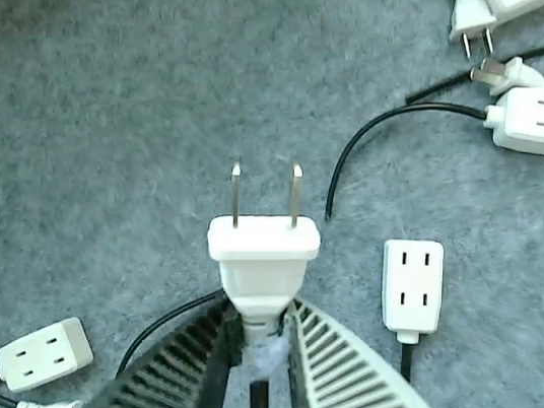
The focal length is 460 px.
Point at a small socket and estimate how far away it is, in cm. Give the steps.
Position in the image: (413, 286)
Edge pixels: (410, 332), (414, 240)
Apparent span = sqrt((414 - 410)^2 + (332 - 240)^2) = 92 px
True span: about 4.9 cm
Distance from the camera = focal length * true span / apparent span = 460 * 4.9 / 92 = 24.5 cm
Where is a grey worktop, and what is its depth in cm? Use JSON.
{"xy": [100, 121], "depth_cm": 28.9}
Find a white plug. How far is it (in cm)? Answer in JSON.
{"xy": [264, 248], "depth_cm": 10.0}
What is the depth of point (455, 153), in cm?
26.6
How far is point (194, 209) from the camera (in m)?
0.281
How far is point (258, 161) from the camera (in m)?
0.277
